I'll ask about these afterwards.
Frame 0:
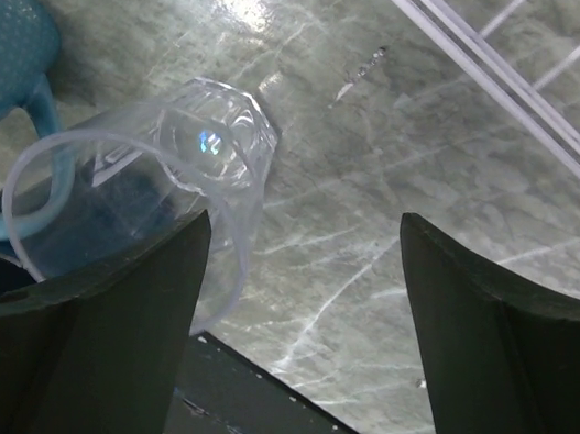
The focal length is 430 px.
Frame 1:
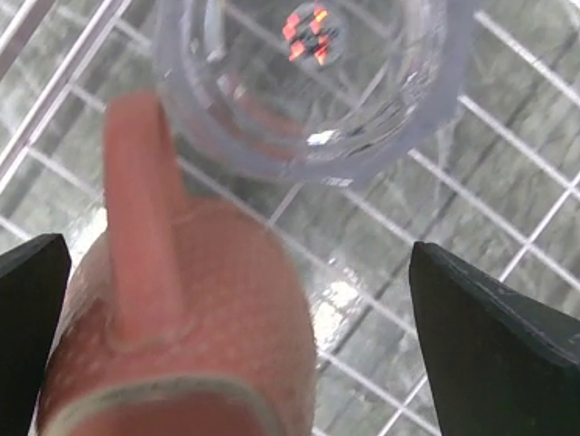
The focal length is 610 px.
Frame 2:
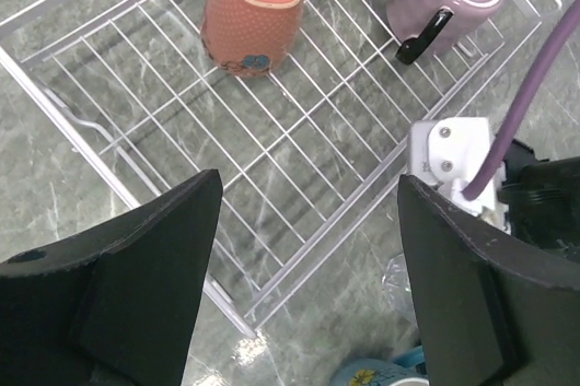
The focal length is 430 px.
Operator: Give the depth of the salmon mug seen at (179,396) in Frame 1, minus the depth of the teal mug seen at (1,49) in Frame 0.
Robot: -4.7 centimetres
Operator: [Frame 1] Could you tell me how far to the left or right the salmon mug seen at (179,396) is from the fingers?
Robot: 0.9 centimetres to the left
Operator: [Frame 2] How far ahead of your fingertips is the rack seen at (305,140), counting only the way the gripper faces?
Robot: 19.1 centimetres
